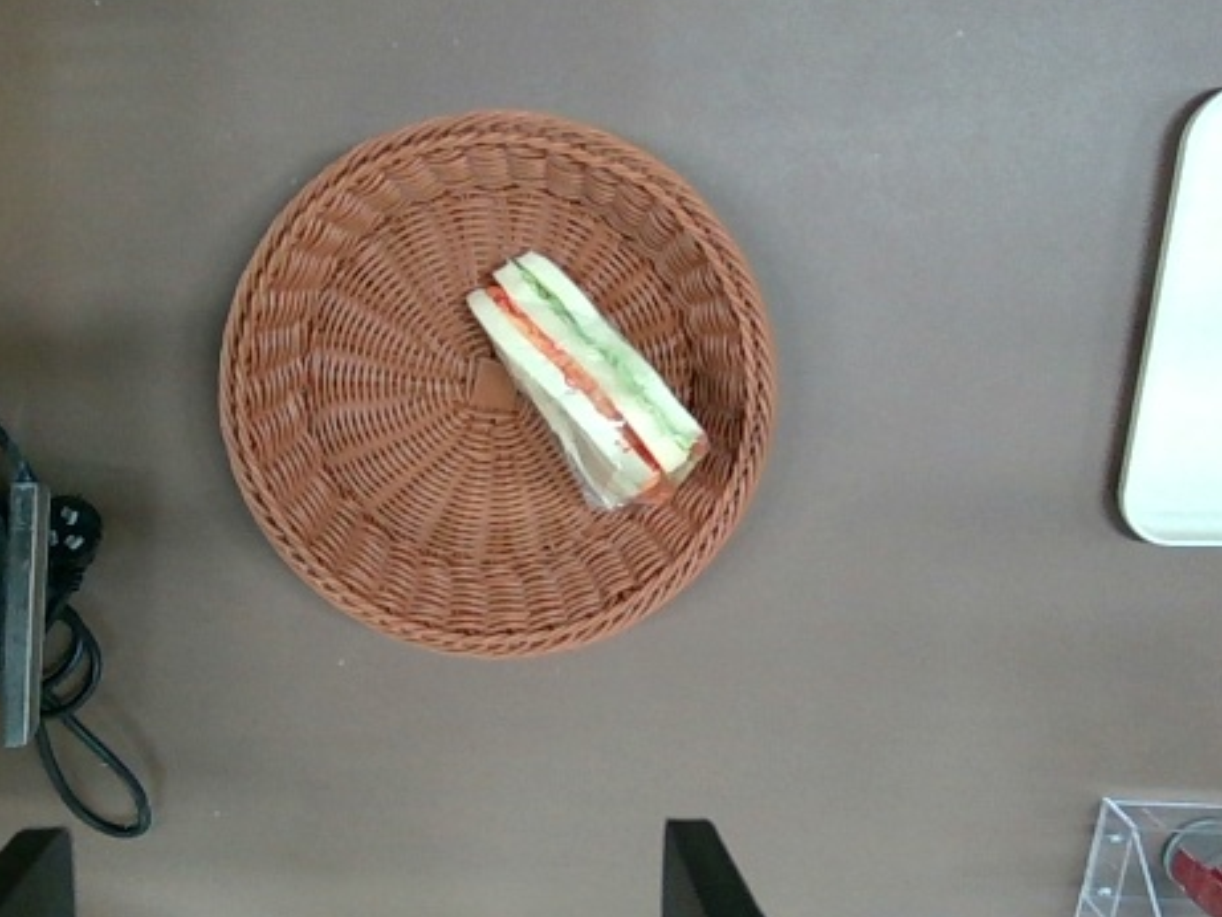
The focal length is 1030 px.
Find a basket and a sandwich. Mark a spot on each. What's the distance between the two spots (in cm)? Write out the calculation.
Basket: at (348, 404), depth ≈ 58.4 cm
Sandwich: at (584, 382), depth ≈ 49.9 cm
Offset across the image ≈ 12.8 cm
Depth offset = 58.4 - 49.9 = 8.5 cm
Straight-line distance = √(offset across the image² + depth offset²) = √(12.8² + 8.5²) = 15.4 cm
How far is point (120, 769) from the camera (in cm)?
64.0
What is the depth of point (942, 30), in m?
0.549
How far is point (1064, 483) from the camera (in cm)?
61.1
